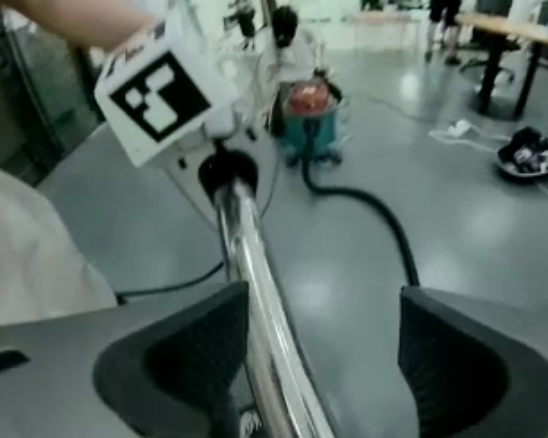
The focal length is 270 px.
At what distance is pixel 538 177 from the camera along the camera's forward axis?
1213 mm

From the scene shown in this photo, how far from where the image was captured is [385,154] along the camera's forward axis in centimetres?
162.3

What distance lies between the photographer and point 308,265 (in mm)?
1200

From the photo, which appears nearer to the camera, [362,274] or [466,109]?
[362,274]

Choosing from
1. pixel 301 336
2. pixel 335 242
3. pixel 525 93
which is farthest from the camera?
pixel 525 93

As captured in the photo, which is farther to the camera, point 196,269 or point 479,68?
point 479,68

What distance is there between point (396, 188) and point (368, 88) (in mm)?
1534

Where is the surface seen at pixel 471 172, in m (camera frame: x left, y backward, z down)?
(-1.206, -1.375, -0.241)

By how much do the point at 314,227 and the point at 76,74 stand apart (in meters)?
2.782

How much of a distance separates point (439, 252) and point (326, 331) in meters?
0.606

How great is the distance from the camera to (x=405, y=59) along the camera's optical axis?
2975 mm

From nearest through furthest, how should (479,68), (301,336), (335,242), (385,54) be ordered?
(301,336)
(335,242)
(479,68)
(385,54)

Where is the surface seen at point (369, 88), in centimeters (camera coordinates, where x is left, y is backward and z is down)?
(-95.3, -238.5, -130.3)

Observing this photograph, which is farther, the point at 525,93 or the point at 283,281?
the point at 525,93

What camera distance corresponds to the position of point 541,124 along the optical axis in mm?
1556

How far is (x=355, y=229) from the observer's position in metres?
1.279

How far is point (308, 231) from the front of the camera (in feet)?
4.349

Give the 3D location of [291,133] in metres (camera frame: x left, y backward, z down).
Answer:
(-0.097, -1.608, -0.527)

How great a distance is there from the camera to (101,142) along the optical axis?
2.399 m

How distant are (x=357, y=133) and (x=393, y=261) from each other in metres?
1.104

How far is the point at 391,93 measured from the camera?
2250 mm

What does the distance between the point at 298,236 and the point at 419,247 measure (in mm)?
572

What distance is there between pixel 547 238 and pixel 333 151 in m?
1.292
